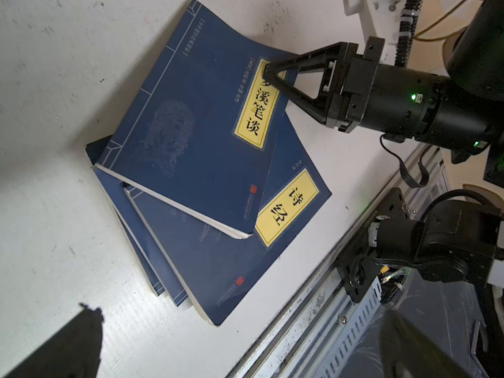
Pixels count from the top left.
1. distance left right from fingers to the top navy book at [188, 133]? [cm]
The arm's lateral step to align the jaws with the top navy book at [188, 133] is 4.2 cm to the left.
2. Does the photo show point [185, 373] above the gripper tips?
No.
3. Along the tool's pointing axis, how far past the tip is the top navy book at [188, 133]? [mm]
Along the gripper's pointing direction, the top navy book at [188, 133] lies ahead of the fingertips by 154 mm.
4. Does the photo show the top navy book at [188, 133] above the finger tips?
Yes.
